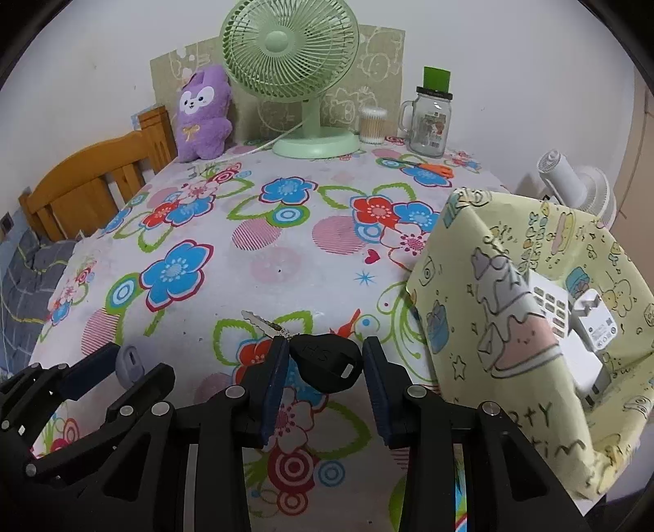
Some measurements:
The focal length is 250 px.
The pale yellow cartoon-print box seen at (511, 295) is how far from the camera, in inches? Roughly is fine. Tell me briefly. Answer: The pale yellow cartoon-print box seen at (511, 295) is at a depth of 3 inches.
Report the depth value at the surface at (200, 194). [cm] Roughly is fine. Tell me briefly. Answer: Looking through the camera, the surface at (200, 194) is about 33 centimeters away.
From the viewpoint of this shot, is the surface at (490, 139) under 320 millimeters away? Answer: no
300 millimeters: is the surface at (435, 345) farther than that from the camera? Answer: no
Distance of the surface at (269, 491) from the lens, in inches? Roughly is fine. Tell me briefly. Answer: The surface at (269, 491) lies at roughly 4 inches from the camera.
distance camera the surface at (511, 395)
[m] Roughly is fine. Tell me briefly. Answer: From the viewpoint of this photo, the surface at (511, 395) is 0.07 meters away.
